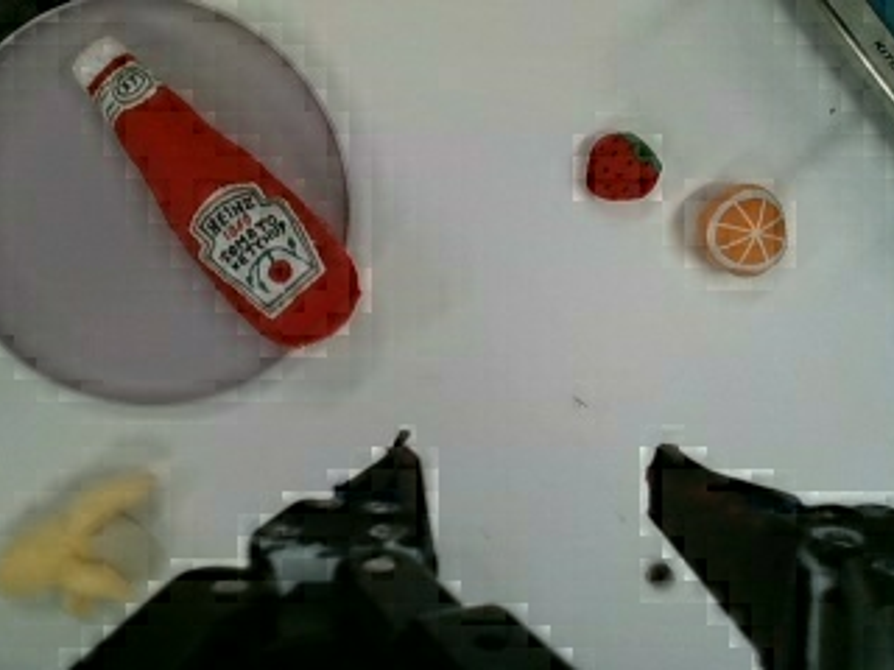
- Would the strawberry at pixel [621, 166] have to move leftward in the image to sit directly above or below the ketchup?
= yes
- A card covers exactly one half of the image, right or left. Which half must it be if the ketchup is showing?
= right
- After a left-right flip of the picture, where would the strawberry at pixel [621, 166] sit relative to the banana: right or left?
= left
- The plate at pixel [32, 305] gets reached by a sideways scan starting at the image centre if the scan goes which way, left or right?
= left
